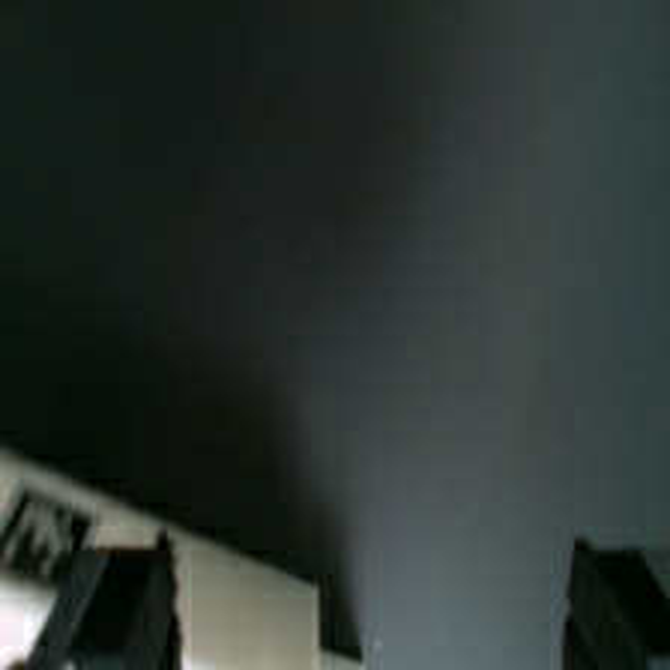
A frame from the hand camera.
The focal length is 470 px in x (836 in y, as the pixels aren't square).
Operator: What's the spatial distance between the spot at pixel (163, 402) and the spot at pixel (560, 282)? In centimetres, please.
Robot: As the crow flies, the spot at pixel (163, 402) to the spot at pixel (560, 282) is 12.9 cm.
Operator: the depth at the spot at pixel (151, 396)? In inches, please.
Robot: In this image, the depth of the spot at pixel (151, 396) is roughly 5.8 in.
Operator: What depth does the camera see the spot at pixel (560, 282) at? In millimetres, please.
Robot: From where the picture was taken, the spot at pixel (560, 282) is about 154 mm away.
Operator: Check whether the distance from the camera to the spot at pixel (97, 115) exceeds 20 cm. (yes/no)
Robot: no
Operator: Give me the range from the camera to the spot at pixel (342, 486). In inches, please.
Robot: The camera sees the spot at pixel (342, 486) at a depth of 6.3 in.
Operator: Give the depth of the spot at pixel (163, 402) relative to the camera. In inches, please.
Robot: In this image, the depth of the spot at pixel (163, 402) is roughly 5.9 in.
